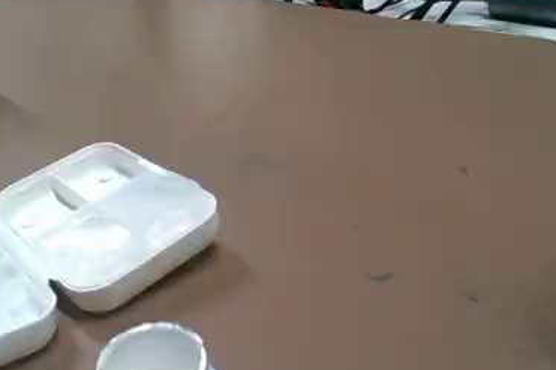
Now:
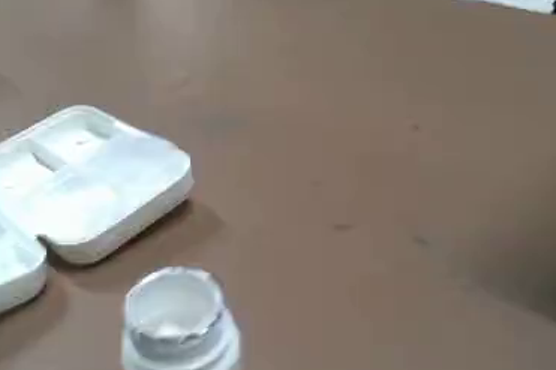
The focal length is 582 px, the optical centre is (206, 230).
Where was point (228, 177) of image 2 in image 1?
[258, 220]
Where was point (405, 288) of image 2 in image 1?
[455, 350]
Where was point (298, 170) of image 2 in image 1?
[334, 213]
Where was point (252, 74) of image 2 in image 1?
[286, 111]
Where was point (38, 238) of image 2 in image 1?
[50, 283]
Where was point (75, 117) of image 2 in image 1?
[99, 154]
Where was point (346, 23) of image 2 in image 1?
[386, 59]
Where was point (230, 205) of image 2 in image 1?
[259, 251]
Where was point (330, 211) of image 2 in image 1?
[369, 260]
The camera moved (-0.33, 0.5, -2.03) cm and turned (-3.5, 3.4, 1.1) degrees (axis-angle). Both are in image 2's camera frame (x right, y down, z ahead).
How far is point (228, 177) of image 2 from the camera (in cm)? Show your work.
Match in image 1: (258, 220)
Lens distortion: small
With the camera's turn undone = (258, 220) rotated by (3.5, -3.4, -1.1) degrees = (223, 184)
Shift in y = 184 - 177 = 7 px, too small to triangulate
Depth ≈ 30.0 cm
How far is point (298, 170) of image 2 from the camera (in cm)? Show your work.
Match in image 1: (334, 213)
Lens distortion: small
With the camera's turn undone = (334, 213) rotated by (3.5, -3.4, -1.1) degrees = (298, 176)
Shift in y = 176 - 170 = 6 px, too small to triangulate
Depth ≈ 30.0 cm
